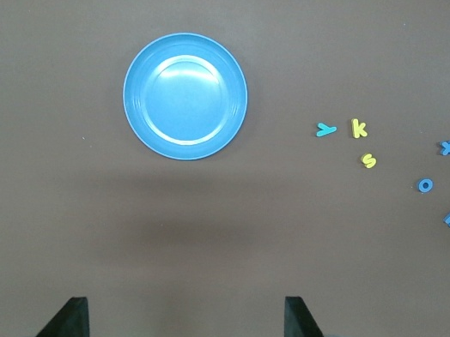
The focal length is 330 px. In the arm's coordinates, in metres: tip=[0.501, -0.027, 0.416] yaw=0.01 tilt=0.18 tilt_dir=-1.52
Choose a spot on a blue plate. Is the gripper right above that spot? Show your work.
Blue plate: pixel (185, 93)
Going straight down, the gripper lands at: (200, 152)
Gap right in the picture ≈ -0.022 m
Gap up in the picture ≈ 0.095 m
Picture right, in the arm's axes = (cos(yaw), sin(yaw)) = (cos(0.01), sin(0.01)) = (1.000, 0.010)
Picture up, in the arm's axes = (-sin(yaw), cos(yaw)) = (-0.010, 1.000)
Move = gap right · picture right + gap up · picture up = -0.022 · (1.000, 0.010) + 0.095 · (-0.010, 1.000) = (-0.023, 0.095) m
New position = tip + move = (0.501, -0.027) + (-0.023, 0.095) = (0.478, 0.068) m
Distance to move = √((-0.023)² + 0.095²) = 0.098 m
Lined up (within 0.02 m)? 0.098 ≥ 0.02, so no
